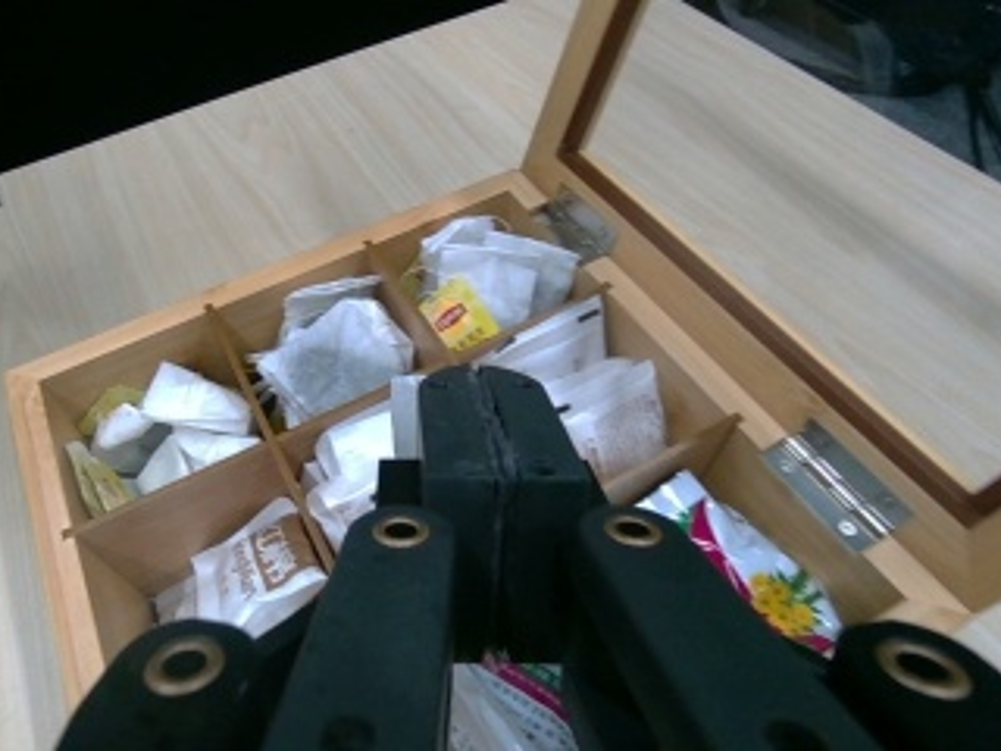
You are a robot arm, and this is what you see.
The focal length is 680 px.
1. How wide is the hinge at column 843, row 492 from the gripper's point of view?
Best guess: 2.0 cm.
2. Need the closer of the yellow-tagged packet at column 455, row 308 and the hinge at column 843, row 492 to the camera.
The hinge.
